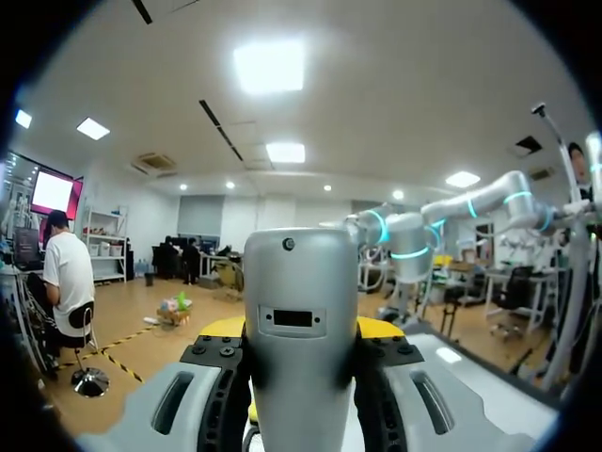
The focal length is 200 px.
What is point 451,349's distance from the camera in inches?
15.13

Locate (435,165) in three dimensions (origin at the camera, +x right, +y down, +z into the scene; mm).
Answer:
(2349, -1236, 2925)

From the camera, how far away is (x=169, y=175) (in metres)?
3.717

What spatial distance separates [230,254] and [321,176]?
9.445ft

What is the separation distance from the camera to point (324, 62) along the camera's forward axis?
1285 millimetres

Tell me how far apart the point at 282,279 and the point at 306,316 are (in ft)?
0.055

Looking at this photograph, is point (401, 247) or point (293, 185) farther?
point (293, 185)

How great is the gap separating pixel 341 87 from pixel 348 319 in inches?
85.74

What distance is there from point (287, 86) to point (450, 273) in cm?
462.2

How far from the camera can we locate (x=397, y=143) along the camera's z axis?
2.549m

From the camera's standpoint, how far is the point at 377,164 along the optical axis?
332.3 centimetres

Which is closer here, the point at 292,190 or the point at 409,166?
the point at 409,166

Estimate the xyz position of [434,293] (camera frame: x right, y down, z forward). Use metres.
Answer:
(2.640, 1.238, 3.362)

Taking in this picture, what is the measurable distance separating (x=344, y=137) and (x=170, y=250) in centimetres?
492.9

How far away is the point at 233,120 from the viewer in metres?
2.163

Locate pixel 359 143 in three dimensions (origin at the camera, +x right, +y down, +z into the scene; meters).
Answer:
(0.813, -1.350, 2.718)

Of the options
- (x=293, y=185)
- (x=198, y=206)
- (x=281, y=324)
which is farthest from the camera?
(x=198, y=206)

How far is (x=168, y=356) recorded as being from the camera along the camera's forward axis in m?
1.229

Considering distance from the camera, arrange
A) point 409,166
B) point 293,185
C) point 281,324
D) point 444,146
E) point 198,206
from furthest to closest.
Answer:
1. point 198,206
2. point 293,185
3. point 409,166
4. point 444,146
5. point 281,324

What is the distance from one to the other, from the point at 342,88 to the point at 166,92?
193.1 centimetres

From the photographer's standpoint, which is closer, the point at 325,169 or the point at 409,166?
the point at 409,166

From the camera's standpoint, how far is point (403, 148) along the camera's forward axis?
2.641m

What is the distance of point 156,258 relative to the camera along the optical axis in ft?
13.897
